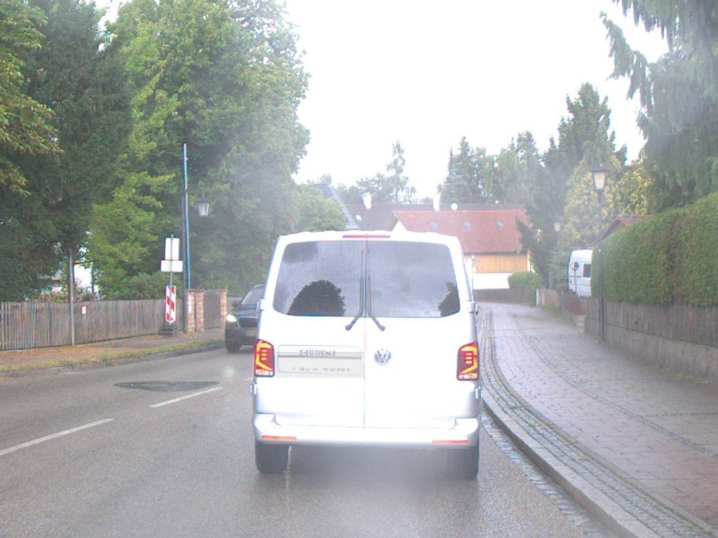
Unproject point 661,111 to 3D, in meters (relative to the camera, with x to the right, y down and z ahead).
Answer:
(5.56, -2.76, 21.27)

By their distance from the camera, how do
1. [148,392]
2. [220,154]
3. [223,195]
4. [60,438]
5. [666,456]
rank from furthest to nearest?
1. [220,154]
2. [223,195]
3. [148,392]
4. [60,438]
5. [666,456]

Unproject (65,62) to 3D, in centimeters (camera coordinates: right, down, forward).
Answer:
(-616, -413, 2322)

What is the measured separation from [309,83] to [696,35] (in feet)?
124

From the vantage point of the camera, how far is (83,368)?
814 inches

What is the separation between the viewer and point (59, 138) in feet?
82.2

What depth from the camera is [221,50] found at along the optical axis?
42.4 metres

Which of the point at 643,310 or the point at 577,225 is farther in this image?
the point at 577,225

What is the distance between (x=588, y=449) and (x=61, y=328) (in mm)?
17993

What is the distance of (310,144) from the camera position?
2142 inches

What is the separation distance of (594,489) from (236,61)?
36803mm

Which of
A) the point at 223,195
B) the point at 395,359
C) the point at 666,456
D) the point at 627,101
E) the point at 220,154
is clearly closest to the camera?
the point at 395,359

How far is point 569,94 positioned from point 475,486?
54.1m

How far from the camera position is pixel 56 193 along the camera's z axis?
24287mm

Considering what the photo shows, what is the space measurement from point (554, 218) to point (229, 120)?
22.6m

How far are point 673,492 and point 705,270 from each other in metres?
9.22

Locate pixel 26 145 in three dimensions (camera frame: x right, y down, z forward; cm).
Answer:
(-648, -230, 2153)

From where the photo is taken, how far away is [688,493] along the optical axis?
317 inches

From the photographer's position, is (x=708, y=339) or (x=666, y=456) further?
(x=708, y=339)

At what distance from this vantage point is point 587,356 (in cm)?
2266

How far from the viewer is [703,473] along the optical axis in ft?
28.6

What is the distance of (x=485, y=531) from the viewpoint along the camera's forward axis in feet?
23.9
